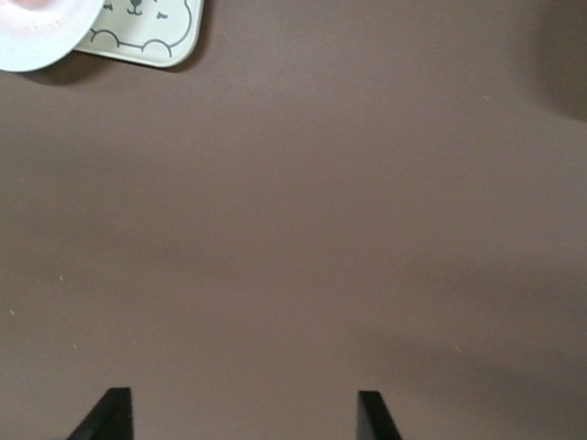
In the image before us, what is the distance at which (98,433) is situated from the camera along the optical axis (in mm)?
121

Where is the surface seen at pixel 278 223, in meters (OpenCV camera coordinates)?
(-0.014, 0.004, 0.431)

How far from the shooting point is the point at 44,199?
48.9 cm

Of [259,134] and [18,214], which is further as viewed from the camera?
[18,214]

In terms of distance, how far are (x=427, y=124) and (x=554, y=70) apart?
0.320 feet

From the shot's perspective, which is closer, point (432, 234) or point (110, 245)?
point (432, 234)

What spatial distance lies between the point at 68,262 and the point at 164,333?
0.132 meters

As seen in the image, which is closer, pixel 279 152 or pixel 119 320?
pixel 279 152

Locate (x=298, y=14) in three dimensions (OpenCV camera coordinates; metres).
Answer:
(0.004, -0.173, 0.397)

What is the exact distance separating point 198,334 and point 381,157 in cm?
25.3

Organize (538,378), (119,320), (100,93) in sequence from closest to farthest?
(538,378) < (100,93) < (119,320)

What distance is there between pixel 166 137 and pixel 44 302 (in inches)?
9.66

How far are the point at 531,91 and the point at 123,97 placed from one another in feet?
1.181

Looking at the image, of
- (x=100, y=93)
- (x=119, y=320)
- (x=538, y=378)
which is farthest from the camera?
(x=119, y=320)

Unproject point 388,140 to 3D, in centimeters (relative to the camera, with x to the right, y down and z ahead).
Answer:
(8.0, -6.7, 39.5)

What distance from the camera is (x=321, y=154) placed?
1.348 ft

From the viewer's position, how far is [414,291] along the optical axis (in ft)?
1.344

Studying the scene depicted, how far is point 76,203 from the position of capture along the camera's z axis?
1.575 feet

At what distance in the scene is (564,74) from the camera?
35.6 cm

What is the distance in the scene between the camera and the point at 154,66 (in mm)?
432

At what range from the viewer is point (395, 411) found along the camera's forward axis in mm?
432

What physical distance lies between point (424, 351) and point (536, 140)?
0.201 meters

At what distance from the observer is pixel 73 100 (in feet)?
1.522
